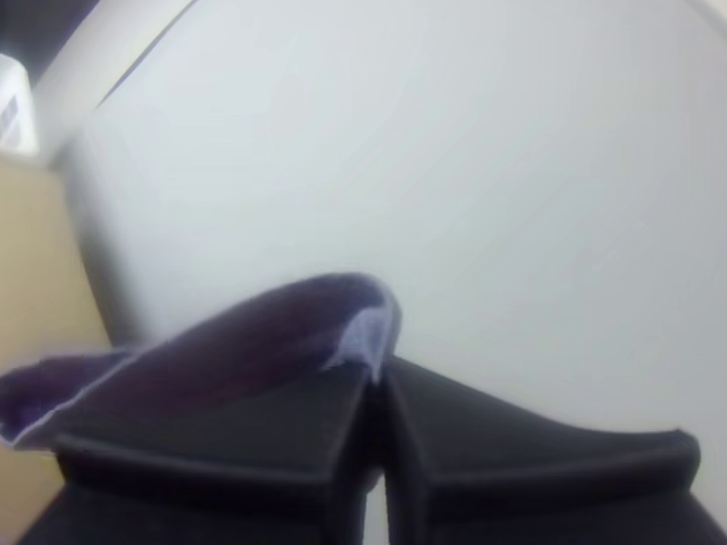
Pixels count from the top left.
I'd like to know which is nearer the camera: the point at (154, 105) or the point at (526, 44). the point at (526, 44)
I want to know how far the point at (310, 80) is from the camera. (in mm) 833 mm
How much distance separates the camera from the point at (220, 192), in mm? 882 mm
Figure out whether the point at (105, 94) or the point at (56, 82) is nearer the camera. the point at (105, 94)
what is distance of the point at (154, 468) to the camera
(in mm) 39 mm
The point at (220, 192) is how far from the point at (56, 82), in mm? 1097 mm
